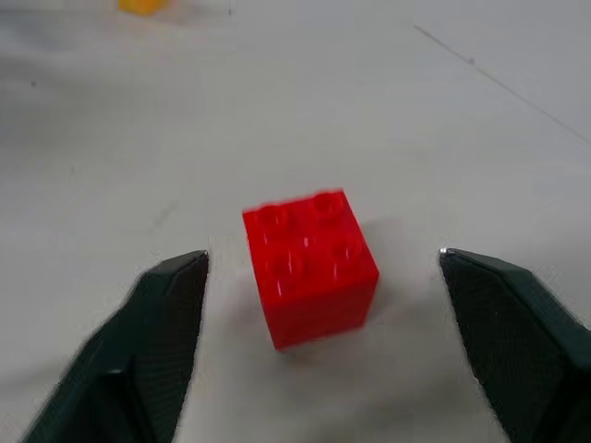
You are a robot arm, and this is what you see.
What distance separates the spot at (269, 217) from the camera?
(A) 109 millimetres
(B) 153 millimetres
(A) 109 millimetres

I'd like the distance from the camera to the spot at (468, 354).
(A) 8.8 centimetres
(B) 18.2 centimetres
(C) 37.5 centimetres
(A) 8.8 centimetres

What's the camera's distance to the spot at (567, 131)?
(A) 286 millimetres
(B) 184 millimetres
(B) 184 millimetres

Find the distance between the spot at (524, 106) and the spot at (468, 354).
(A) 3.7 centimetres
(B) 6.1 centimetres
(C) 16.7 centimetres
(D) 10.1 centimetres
(C) 16.7 centimetres

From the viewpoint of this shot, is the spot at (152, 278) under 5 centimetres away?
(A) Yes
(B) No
(B) No

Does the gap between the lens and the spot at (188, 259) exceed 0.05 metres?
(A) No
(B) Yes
(B) Yes

